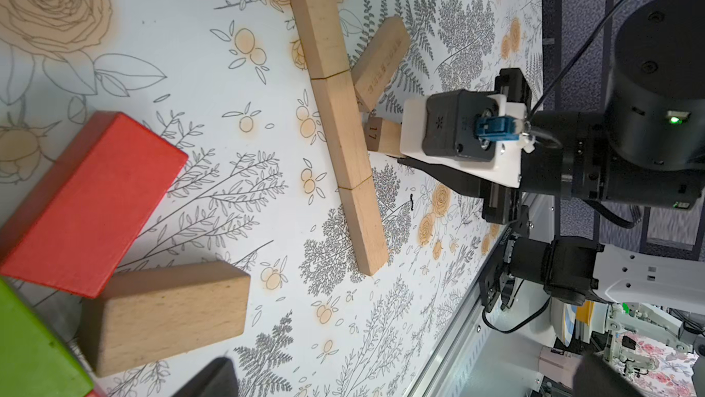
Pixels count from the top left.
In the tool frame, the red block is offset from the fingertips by 11.0 centimetres to the left, 2.6 centimetres up and 4.3 centimetres forward.
